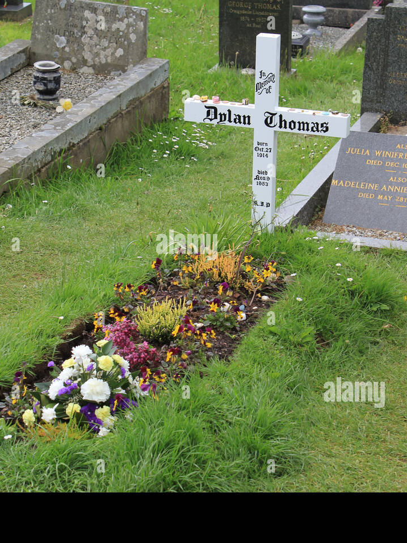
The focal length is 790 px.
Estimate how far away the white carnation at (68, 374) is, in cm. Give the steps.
Edge pixels: (58, 379), (75, 368)
Real size ≈ 10.0 cm
Apparent size = √((75 - 58)² + (379 - 368)²) = 20 px
Distance = focal length · real size / apparent size = 790 · 10.0 / 20 = 395.0 cm
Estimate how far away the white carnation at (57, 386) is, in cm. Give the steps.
Edge pixels: (61, 378), (50, 399)
Real size ≈ 11.5 cm
Apparent size = √((61 - 50)² + (399 - 378)²) = 24 px
Distance = focal length · real size / apparent size = 790 · 11.5 / 24 = 378.5 cm
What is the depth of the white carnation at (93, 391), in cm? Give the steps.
Edge pixels: (80, 390), (110, 390)
Real size ≈ 14.8 cm
Apparent size = 110 - 80 = 30 px
Distance = focal length · real size / apparent size = 790 · 14.8 / 30 = 389.7 cm
